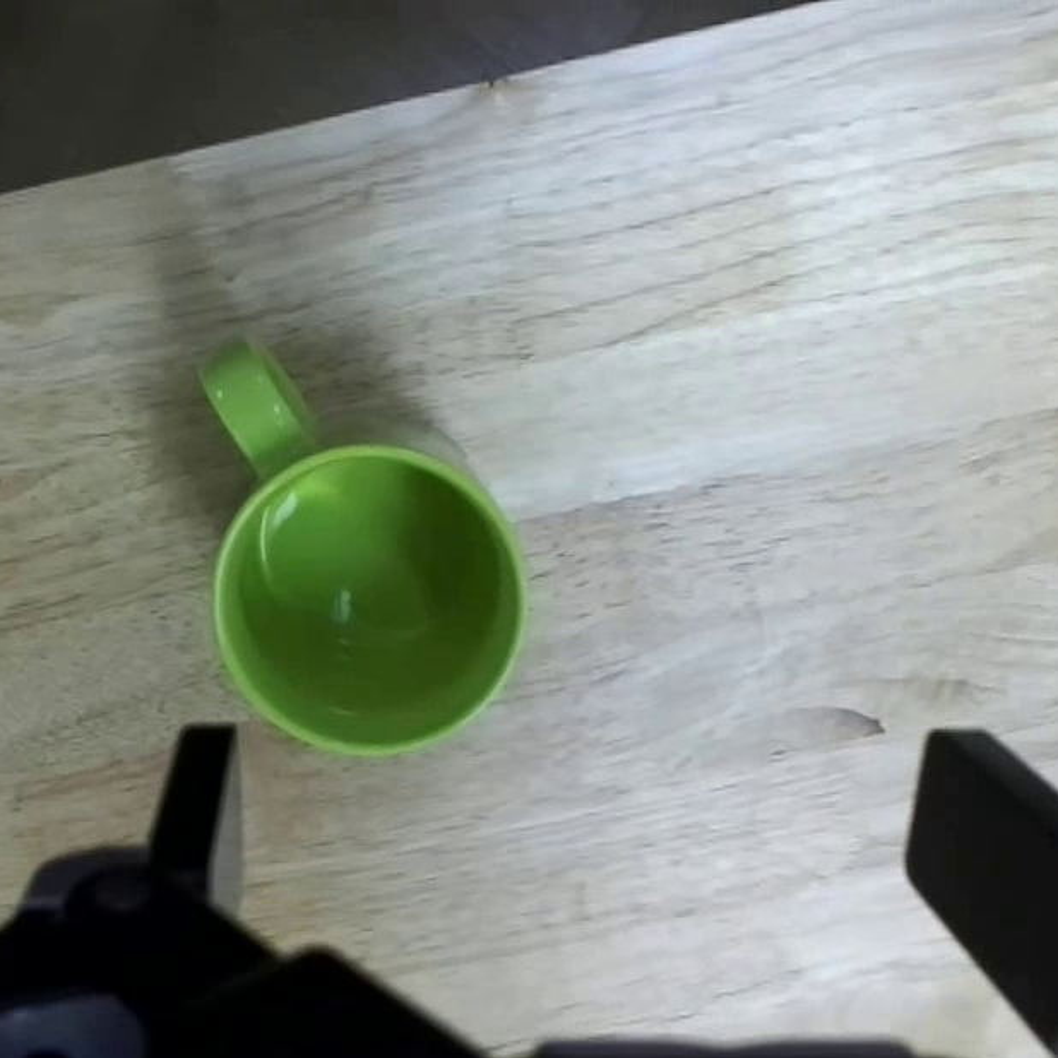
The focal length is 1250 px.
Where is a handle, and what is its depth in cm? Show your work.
Location: (254, 396)
Opposite edges: (222, 349), (296, 460)
Apparent span = sqrt((296 - 222)^2 + (460 - 349)^2) = 133 px
Physical span ≈ 3.7 cm
Depth = focal length * physical span / apparent span = 1250 * 3.7 / 133 = 34.8 cm
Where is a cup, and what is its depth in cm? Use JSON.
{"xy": [368, 579], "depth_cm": 42.0}
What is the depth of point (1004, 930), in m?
0.139
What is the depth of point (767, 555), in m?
0.427
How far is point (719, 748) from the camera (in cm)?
44.6
